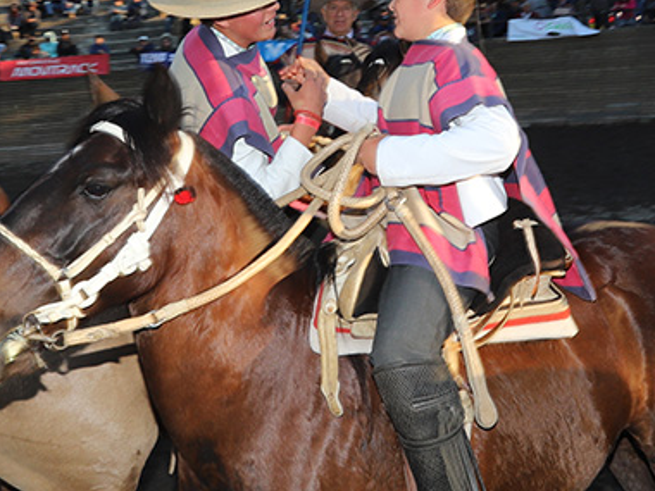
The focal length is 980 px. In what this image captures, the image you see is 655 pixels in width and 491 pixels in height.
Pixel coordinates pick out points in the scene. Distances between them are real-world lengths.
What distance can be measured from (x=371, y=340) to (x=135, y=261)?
813mm

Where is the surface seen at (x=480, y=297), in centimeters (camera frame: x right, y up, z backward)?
(50, -17, -331)

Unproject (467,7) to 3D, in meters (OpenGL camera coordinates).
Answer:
(0.47, 0.79, -3.30)

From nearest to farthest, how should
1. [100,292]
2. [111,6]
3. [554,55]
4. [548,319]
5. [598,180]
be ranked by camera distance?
[100,292], [548,319], [598,180], [554,55], [111,6]

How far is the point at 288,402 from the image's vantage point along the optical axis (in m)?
3.11

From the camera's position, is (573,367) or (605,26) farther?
(605,26)

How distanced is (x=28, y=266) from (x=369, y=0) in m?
5.62

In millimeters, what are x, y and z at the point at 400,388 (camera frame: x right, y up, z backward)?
(219, -431, -3005)

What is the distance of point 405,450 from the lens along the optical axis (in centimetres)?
308

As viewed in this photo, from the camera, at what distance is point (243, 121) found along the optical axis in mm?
3421

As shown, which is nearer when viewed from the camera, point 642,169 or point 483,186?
point 483,186

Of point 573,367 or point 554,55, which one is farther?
point 554,55

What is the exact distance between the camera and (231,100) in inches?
135

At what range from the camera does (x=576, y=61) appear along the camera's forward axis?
729 inches

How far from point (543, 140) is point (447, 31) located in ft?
43.0

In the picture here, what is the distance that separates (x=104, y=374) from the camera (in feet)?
12.0

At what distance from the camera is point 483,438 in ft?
11.0

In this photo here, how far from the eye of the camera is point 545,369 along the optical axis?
11.4 feet

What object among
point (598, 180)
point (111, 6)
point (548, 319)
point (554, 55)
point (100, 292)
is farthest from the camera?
point (111, 6)

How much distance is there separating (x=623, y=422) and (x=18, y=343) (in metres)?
2.27

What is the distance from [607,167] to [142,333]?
11297mm

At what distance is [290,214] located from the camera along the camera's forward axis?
15.1ft

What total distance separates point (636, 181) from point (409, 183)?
10127 mm
